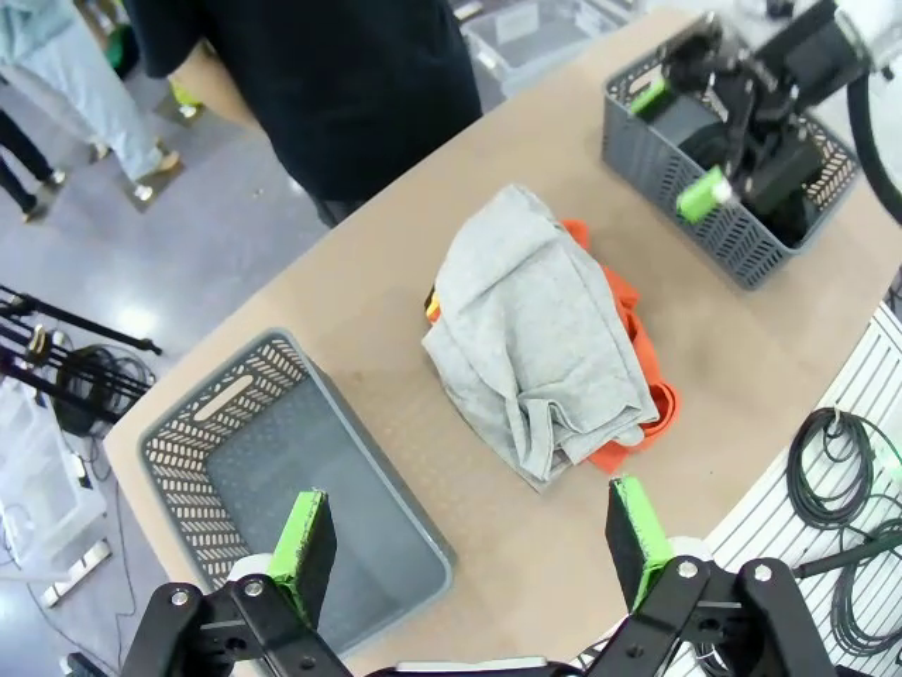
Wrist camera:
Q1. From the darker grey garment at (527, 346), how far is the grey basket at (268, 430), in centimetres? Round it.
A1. Approximately 33 cm

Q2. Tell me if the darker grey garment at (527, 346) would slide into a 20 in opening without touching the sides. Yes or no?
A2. Yes

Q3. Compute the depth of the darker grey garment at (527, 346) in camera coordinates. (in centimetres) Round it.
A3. Approximately 50 cm

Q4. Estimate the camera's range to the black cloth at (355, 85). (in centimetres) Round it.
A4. Approximately 61 cm

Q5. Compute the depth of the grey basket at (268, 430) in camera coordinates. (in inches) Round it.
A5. Approximately 23 in

